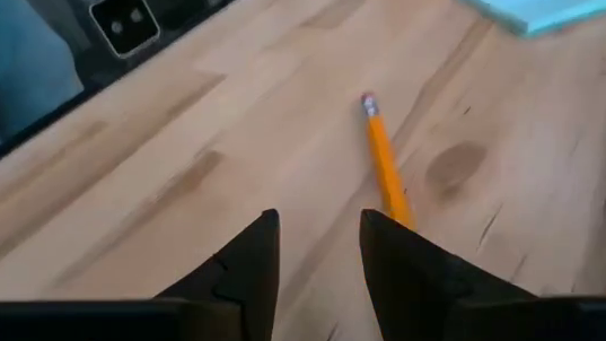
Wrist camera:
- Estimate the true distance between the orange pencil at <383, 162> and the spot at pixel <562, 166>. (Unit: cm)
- 6.4 cm
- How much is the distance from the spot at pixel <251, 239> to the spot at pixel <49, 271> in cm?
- 12.3 cm
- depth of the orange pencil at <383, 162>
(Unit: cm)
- 14.9 cm
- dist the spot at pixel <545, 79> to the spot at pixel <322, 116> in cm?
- 10.4 cm
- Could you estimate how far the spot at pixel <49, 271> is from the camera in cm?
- 15.2 cm
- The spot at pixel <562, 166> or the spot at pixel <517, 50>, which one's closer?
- the spot at pixel <562, 166>
